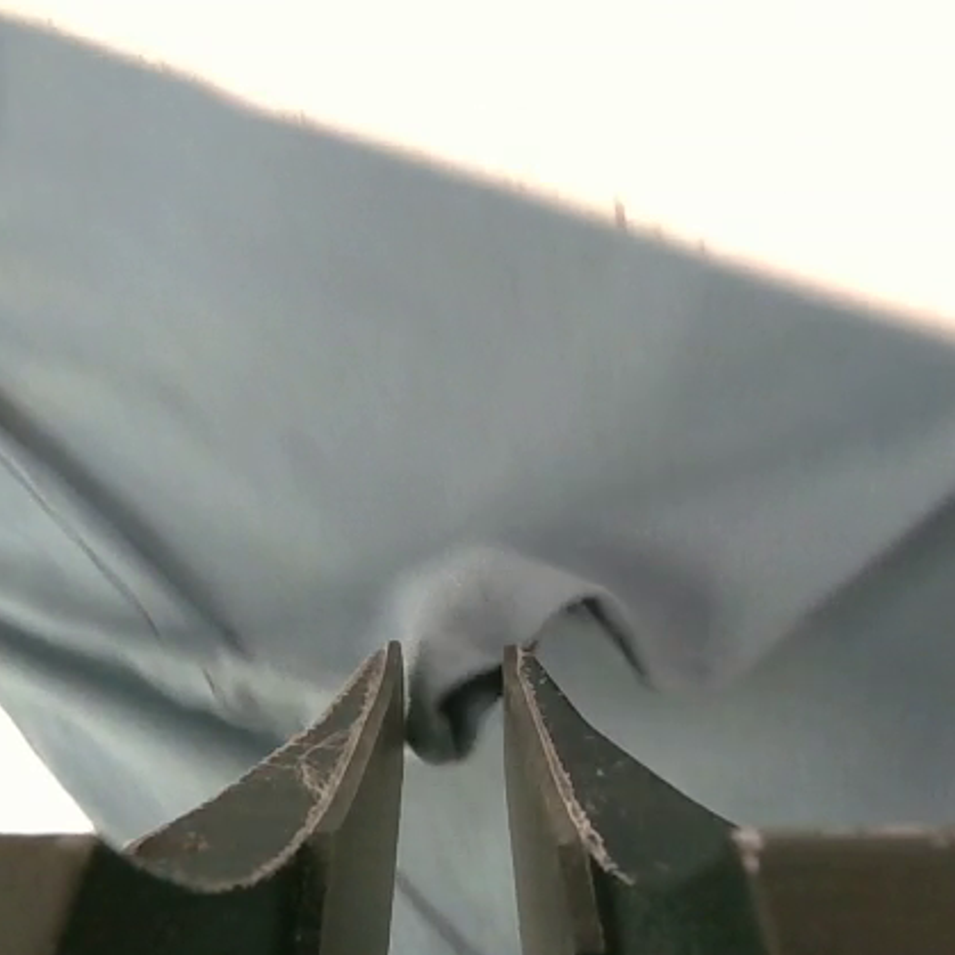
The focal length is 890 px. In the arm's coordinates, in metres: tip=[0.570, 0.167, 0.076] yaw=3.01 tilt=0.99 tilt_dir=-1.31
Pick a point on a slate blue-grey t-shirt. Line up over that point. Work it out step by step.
Slate blue-grey t-shirt: at (217, 397)
Spot straight below the gripper: (497, 663)
Offset right in the image ~ -0.117 m
Offset up in the image ~ 0.067 m
Image right, in the arm's axes = (cos(yaw), sin(yaw)) = (cos(3.01), sin(3.01)) = (-0.991, 0.131)
Image up, in the arm's axes = (-sin(yaw), cos(yaw)) = (-0.131, -0.991)
Move = offset right * image right + offset up * image up = -0.117 * (-0.991, 0.131) + 0.067 * (-0.131, -0.991) = (0.107, -0.082) m
Target = tip + move = (0.570, 0.167) + (0.107, -0.082) = (0.677, 0.085) m
Distance to move = sqrt(0.107**2 + (-0.082)**2) = 0.135 m
Lined up already (within 0.02 m)? 0.135 >= 0.02, so no
